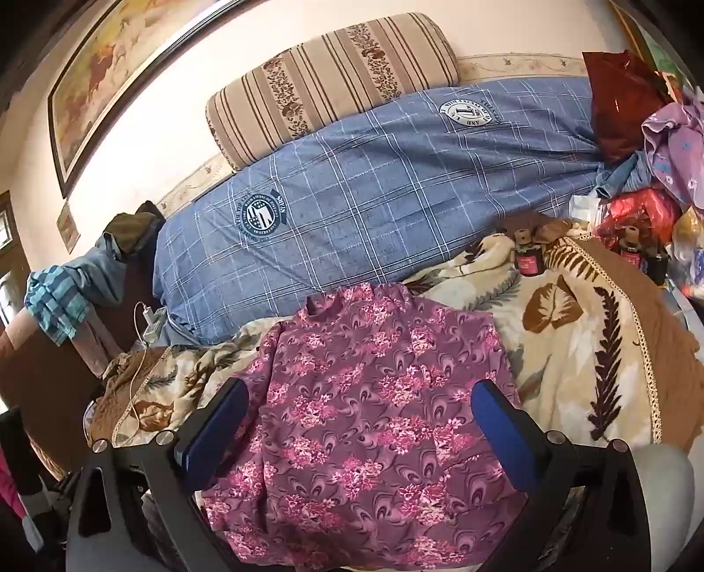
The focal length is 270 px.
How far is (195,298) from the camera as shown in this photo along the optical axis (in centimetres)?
72.5

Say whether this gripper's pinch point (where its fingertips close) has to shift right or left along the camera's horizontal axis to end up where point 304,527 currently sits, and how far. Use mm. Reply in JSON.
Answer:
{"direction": "left", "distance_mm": 63}

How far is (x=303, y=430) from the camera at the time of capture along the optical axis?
0.352 m

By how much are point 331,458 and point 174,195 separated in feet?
3.720

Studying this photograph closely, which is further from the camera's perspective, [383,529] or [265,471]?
[265,471]

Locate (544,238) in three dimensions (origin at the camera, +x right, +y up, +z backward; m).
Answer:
(0.366, 0.121, -0.427)

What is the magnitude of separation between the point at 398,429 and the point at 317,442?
0.114 metres

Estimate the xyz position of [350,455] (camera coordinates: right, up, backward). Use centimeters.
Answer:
(-0.8, -19.5, -30.0)

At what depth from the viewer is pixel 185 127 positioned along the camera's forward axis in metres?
0.751

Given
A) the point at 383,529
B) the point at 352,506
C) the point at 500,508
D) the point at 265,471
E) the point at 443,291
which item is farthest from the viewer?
the point at 443,291

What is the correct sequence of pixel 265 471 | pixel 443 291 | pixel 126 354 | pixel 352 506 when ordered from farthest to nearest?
1. pixel 126 354
2. pixel 443 291
3. pixel 265 471
4. pixel 352 506

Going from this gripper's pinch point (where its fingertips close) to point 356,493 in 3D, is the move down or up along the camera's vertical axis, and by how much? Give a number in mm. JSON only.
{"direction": "down", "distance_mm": 188}

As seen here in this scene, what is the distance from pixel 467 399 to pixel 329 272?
0.435 meters

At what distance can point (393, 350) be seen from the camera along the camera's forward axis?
0.407 m

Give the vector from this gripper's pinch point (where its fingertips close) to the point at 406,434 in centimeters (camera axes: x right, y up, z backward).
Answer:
(5.9, -12.7, -16.7)

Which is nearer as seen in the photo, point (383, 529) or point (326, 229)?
point (383, 529)

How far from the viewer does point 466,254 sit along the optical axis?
539mm

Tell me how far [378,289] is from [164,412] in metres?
0.586

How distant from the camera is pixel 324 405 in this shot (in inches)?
15.03

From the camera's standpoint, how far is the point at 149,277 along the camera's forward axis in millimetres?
827

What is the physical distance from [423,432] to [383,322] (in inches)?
8.50

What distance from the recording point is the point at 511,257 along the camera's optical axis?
48.5cm

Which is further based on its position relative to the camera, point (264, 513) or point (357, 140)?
point (357, 140)

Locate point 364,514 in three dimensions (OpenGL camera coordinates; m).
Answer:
(0.009, -0.238, -0.232)

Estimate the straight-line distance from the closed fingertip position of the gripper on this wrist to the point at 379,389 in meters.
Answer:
0.257

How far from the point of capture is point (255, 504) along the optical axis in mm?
265

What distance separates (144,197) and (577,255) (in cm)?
151.4
